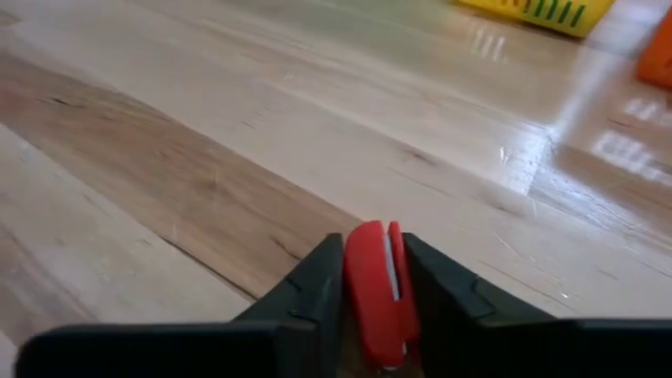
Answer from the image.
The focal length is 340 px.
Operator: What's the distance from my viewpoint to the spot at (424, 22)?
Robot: approx. 21.5 centimetres
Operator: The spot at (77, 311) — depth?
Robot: approx. 10.2 centimetres
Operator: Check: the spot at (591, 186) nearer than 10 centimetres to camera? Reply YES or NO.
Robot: NO
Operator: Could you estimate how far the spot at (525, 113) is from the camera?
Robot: approx. 16.3 centimetres
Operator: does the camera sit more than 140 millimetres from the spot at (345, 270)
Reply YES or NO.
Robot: NO
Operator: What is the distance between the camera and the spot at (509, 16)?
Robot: approx. 21.9 centimetres
